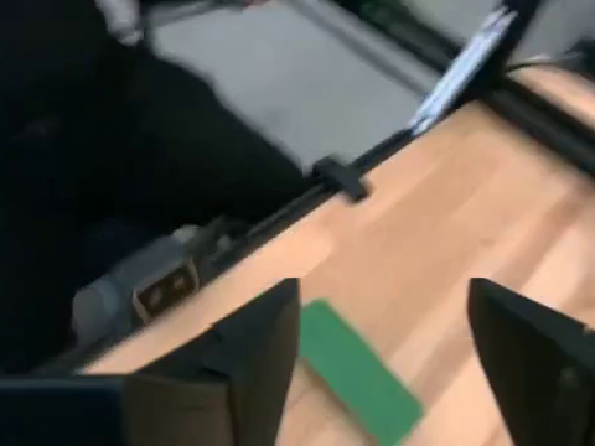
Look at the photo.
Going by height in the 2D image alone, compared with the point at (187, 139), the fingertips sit lower.
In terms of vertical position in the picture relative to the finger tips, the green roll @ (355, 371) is further down.
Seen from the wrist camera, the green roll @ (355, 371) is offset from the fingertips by 3 millimeters left.
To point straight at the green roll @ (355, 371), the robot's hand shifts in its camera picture down.
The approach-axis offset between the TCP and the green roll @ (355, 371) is 119 millimeters.
